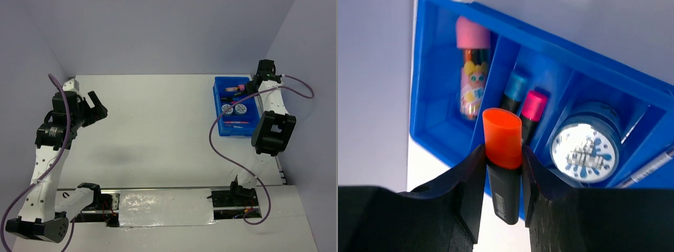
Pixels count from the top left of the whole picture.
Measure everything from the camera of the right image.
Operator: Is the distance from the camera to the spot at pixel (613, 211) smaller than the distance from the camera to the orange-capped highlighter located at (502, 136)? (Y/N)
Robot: Y.
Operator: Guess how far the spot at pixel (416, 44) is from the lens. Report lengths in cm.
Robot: Looks like 24.4 centimetres.
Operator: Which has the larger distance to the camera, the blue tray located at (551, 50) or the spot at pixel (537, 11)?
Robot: Probably the spot at pixel (537, 11).
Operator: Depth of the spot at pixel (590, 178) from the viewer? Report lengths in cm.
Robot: Approximately 20.6 centimetres.
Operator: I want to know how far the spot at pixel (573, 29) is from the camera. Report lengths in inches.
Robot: Roughly 9.2 inches.
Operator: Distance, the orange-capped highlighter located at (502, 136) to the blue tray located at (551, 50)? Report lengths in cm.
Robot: I get 9.1 centimetres.
